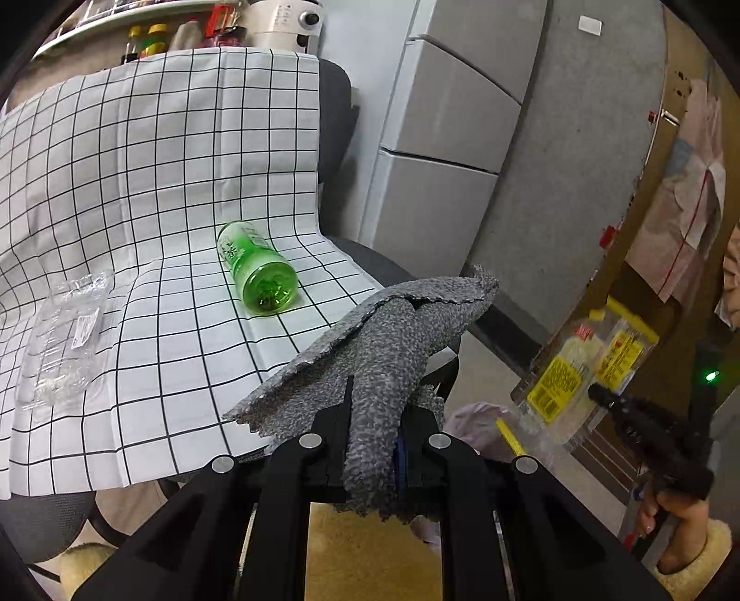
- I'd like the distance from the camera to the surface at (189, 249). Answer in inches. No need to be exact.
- 15 in
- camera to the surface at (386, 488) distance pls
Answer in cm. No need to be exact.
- 7 cm
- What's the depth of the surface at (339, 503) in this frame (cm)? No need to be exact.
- 7 cm
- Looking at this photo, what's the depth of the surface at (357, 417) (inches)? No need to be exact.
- 3 in
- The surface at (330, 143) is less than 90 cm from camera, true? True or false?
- true
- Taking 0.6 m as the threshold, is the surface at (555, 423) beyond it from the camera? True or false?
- false
